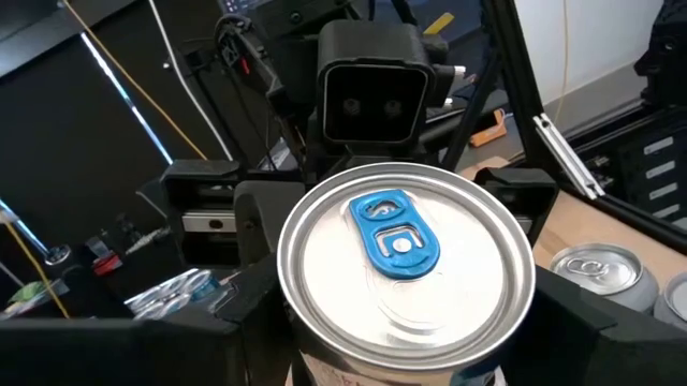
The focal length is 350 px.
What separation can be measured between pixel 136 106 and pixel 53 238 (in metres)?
1.566

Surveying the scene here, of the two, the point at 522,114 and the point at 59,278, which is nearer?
the point at 522,114

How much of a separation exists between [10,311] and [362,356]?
3.094 meters

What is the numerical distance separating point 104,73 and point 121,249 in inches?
56.86

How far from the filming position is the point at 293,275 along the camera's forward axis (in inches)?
2.92

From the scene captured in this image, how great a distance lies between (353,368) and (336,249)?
0.080ft

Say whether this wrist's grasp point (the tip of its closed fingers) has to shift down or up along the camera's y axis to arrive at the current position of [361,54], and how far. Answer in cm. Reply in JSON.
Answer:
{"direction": "up", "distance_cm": 7.6}

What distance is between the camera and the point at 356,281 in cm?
7.2

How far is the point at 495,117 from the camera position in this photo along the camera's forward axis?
36.00 inches

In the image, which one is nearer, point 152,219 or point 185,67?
point 185,67

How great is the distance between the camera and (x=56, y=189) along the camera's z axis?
9.850 ft

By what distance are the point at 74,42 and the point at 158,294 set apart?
9.643ft

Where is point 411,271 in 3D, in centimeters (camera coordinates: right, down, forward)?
(1.3, 1.6, 7.2)

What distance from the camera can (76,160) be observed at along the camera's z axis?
292.1cm

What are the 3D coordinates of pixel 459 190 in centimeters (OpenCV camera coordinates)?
(2.8, -0.1, 8.6)

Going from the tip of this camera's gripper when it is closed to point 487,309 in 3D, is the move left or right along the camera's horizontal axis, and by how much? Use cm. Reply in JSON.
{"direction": "right", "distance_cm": 1.8}

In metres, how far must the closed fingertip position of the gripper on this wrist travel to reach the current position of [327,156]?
0.076

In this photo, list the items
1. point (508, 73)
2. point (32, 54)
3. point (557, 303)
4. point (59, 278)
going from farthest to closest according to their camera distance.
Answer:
point (32, 54)
point (59, 278)
point (508, 73)
point (557, 303)

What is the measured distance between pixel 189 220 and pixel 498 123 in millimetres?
924

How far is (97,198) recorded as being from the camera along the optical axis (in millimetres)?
3050

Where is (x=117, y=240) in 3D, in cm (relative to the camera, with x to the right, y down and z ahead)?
(-146.2, 28.4, 219.5)

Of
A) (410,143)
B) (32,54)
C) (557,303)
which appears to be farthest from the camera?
(32,54)

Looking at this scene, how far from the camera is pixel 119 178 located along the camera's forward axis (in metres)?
3.000

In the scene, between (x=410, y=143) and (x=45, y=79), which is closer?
(x=410, y=143)

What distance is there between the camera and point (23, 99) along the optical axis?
270.9 centimetres

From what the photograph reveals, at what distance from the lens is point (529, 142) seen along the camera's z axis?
58.4 cm

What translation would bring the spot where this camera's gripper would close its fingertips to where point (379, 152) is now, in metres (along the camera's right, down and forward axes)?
(0.006, -0.040, 0.061)
